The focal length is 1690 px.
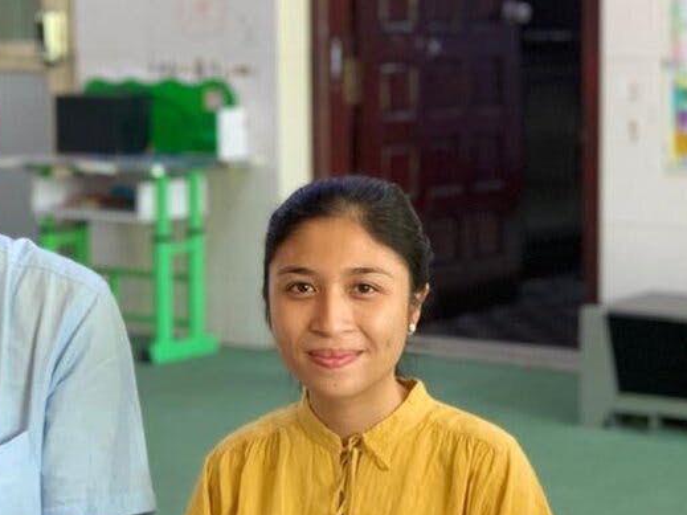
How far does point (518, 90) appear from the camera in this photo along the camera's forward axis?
6.40 meters

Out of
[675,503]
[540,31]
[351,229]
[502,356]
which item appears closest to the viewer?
[351,229]

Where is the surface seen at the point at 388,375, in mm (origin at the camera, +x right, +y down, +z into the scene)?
(46, 120, 1721)

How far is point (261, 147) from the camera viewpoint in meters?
5.58

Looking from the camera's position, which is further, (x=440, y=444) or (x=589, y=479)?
(x=589, y=479)

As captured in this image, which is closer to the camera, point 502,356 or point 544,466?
point 544,466

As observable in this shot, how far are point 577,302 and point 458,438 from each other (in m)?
4.80

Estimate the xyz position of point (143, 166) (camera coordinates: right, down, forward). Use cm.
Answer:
(-62, -28, 527)

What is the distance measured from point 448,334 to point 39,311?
13.3 feet

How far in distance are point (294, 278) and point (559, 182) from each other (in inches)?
231

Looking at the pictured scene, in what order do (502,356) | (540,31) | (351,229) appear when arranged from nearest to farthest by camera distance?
(351,229) → (502,356) → (540,31)

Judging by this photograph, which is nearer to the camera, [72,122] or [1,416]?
[1,416]

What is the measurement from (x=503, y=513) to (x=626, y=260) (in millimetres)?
3303

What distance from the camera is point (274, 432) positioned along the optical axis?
1.76 m

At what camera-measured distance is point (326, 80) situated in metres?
5.58

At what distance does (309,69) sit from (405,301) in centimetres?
396

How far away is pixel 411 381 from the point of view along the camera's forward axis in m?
1.78

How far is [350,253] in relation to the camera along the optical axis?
1.67 metres

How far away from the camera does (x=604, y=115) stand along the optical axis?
4.88 meters

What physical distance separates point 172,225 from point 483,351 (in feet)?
3.88

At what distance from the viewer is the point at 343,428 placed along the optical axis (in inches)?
67.8

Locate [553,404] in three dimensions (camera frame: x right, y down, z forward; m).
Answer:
(0.59, 0.41, 4.70)

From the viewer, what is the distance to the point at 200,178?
556 cm
